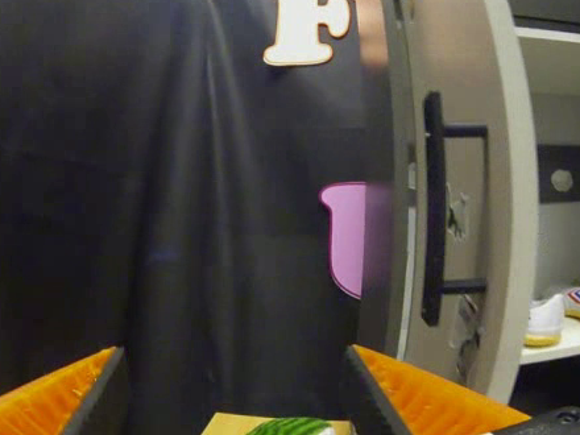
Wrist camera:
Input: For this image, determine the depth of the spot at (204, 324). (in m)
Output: Somewhere near 0.923 m.
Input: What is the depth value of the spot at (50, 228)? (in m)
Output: 0.471 m or so.
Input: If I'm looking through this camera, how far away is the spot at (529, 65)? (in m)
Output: Depth: 0.551 m.
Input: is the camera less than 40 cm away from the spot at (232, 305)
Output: No
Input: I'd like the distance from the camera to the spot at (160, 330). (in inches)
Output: The depth is 30.7 in.
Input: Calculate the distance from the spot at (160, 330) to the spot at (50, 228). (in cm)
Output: ~39.2 cm
